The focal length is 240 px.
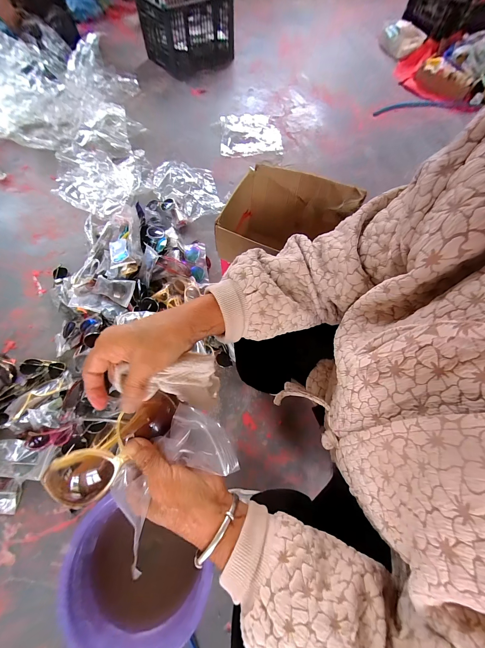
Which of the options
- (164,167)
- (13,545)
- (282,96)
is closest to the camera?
(13,545)

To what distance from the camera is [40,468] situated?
24.42 inches

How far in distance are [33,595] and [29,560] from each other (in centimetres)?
6.9

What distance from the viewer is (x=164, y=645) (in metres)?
0.459

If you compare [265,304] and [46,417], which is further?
[46,417]

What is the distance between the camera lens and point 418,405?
16.9 cm

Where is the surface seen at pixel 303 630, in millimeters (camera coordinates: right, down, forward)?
(43, 215, 170)

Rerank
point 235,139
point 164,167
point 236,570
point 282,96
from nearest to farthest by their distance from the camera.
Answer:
1. point 236,570
2. point 164,167
3. point 235,139
4. point 282,96

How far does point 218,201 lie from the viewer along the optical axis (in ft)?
3.395

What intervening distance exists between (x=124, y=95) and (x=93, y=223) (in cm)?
88.7

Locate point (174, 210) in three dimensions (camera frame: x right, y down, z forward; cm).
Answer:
(-27.4, -45.5, 97.3)

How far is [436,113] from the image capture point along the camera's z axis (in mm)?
1622

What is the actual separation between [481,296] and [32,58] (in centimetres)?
178.7

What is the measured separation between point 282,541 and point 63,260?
1.162m

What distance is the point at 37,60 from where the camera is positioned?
3.442 ft

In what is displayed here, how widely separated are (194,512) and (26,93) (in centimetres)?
180.8

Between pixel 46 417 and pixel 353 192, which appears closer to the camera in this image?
pixel 46 417

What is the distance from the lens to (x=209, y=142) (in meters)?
1.212

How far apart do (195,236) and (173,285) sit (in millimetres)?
277

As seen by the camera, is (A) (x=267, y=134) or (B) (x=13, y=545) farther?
(A) (x=267, y=134)

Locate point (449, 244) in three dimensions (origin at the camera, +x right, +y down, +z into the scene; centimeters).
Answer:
(12.4, -4.8, 14.5)

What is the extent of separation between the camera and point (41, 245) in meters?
0.986

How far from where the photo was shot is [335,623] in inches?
6.84
